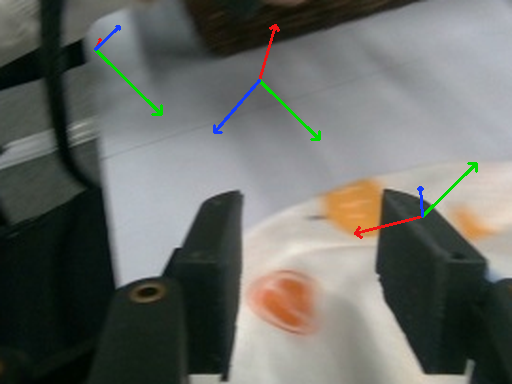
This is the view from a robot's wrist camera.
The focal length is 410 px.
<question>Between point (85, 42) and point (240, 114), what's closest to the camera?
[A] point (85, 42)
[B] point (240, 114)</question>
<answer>B</answer>
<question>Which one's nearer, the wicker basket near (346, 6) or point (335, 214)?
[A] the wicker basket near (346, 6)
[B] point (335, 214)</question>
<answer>B</answer>
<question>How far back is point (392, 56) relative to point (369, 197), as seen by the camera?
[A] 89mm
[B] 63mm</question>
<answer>B</answer>
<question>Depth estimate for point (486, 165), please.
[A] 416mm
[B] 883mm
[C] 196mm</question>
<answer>C</answer>
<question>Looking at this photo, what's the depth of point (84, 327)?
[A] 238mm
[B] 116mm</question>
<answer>A</answer>
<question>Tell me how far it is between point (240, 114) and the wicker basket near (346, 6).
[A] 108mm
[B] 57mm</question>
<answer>A</answer>
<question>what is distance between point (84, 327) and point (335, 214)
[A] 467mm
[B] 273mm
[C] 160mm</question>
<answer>C</answer>
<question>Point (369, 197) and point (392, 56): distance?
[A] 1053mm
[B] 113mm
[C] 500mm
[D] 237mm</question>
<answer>B</answer>
